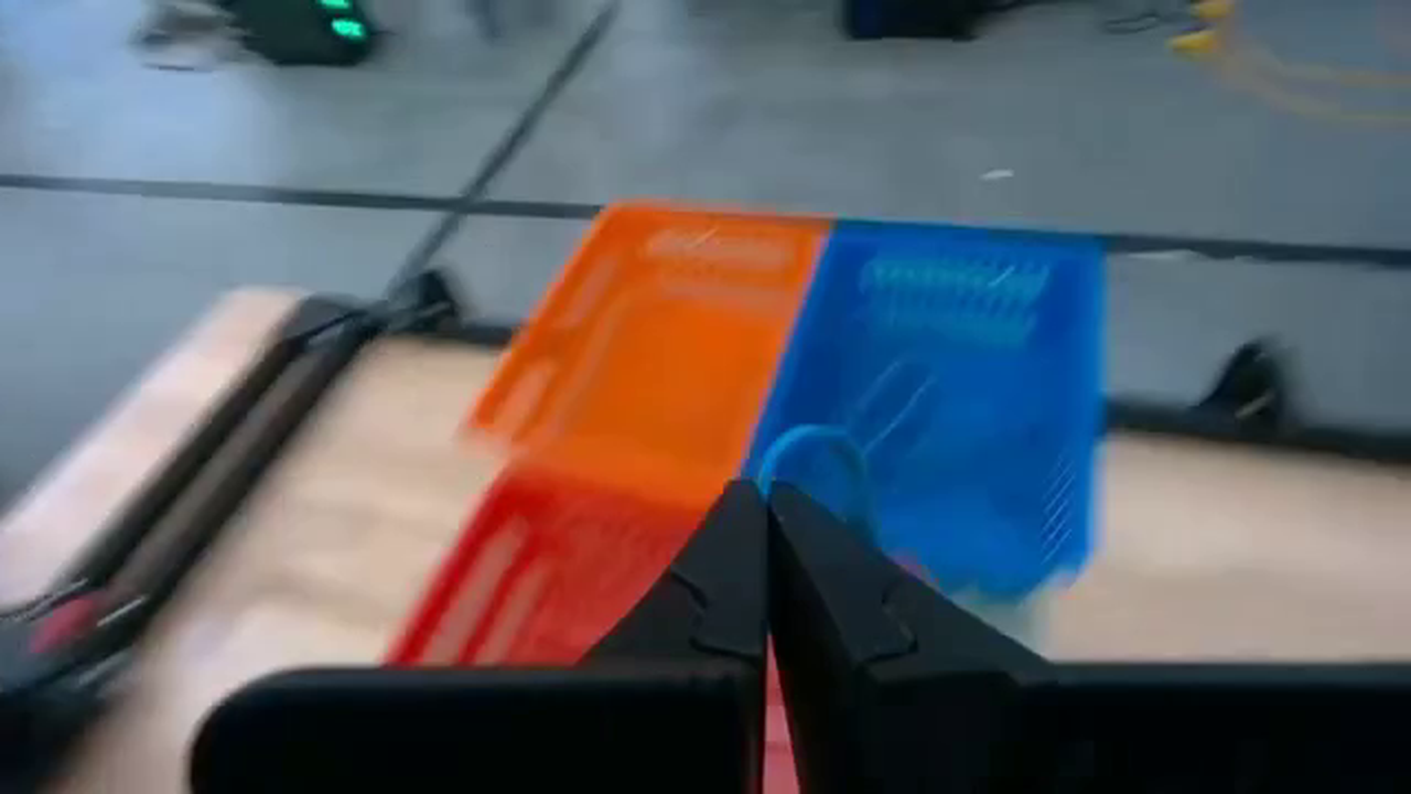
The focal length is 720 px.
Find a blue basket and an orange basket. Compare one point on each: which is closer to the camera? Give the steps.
Blue basket: at (933, 420), depth ≈ 31.9 cm
Orange basket: at (629, 387), depth ≈ 35.7 cm
Compare the depths: 31.9 < 35.7
Closer: blue basket
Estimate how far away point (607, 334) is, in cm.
36.4
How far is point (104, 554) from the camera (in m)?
0.506
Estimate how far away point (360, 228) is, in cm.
217.8
